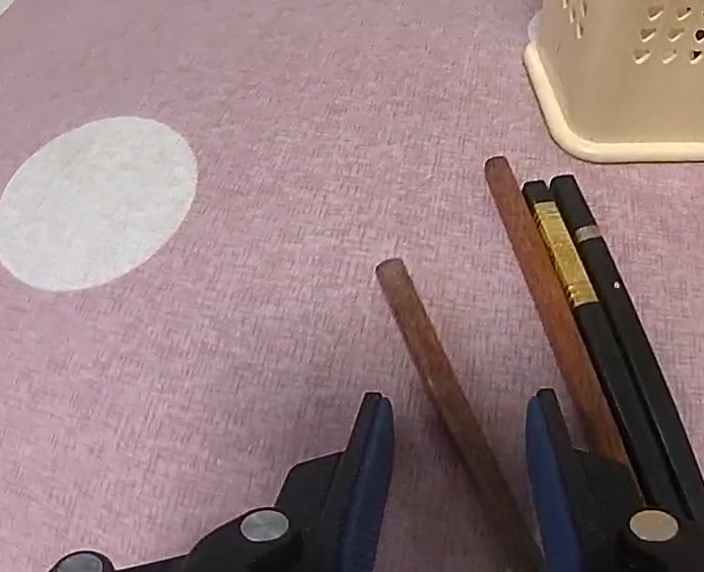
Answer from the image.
### Can you tell if pixel (426,548) is closer to the camera than pixel (239,327)?
Yes.

### Please report the distance between the lens and pixel (471,258). (in centimeters)
Its depth is about 15.6 centimetres.

### Is the gap between the camera and pixel (183,63) smaller than 10 centimetres?
No.

### I'd like the distance from the camera to pixel (22,168). (in centimeters)
It's 18.7 centimetres away.

